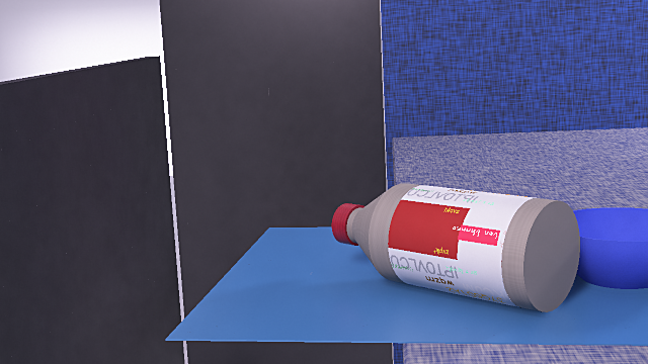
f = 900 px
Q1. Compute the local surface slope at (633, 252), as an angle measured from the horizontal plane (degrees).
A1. about 76 deg

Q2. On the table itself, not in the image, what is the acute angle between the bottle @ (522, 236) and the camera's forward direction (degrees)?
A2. about 46 deg

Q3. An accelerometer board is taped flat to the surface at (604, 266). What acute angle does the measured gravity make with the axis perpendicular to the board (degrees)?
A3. about 59 deg

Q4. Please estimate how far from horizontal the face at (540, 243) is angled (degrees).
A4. about 90 deg

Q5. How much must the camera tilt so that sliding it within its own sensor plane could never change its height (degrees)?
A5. about 80 deg

